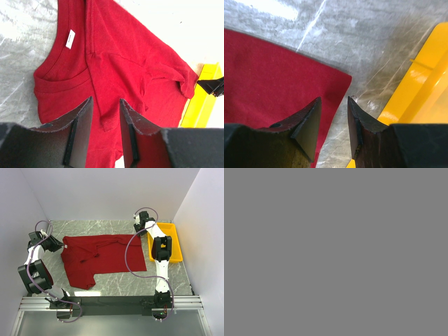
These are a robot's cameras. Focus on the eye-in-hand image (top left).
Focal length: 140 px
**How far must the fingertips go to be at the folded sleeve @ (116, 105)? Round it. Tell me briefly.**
18 cm from the fingertips.

